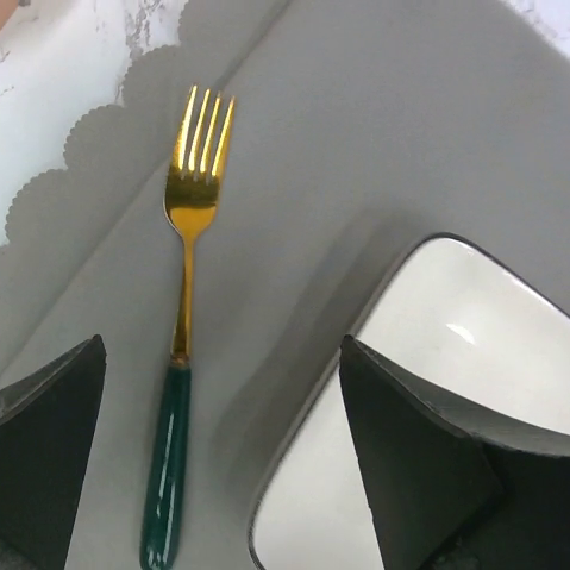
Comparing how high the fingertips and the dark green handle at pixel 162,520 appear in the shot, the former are higher.
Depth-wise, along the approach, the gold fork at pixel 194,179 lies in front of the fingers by 0.08 metres.
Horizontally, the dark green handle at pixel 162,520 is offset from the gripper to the left.
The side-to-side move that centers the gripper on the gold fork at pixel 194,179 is 0.01 metres left.
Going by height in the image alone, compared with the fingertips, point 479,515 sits lower.
